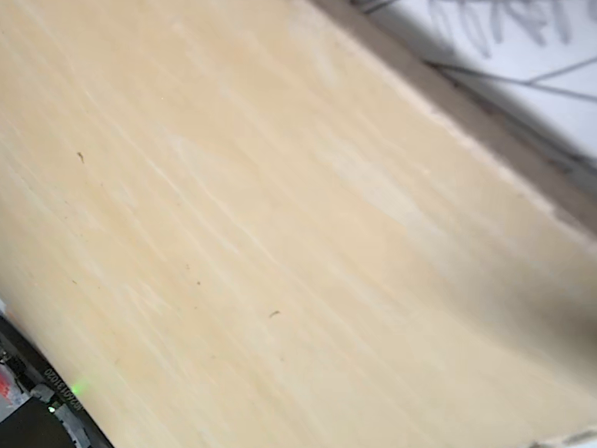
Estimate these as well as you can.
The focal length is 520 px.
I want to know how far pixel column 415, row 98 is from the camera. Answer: 10.9cm.
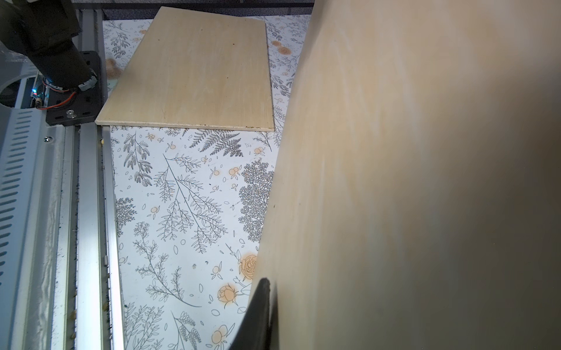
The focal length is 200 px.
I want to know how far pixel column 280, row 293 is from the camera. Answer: 17.2cm.
